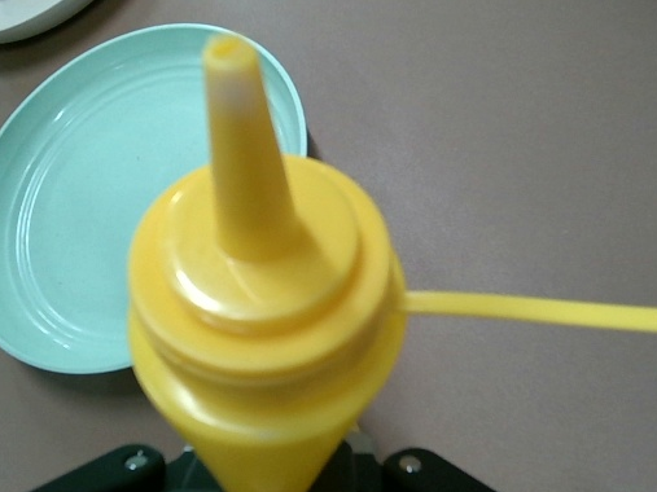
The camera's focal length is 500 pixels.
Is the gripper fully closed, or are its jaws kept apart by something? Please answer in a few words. Apart, around an object.
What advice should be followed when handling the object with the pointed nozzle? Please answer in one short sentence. Grip it gently and keep it upright so that any contents are not squeezed out.
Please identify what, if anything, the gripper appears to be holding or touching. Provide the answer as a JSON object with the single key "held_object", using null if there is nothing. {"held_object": "yellow squeeze bottle"}
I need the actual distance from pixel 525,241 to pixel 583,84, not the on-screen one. 8.7 cm
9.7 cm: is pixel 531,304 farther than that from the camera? yes
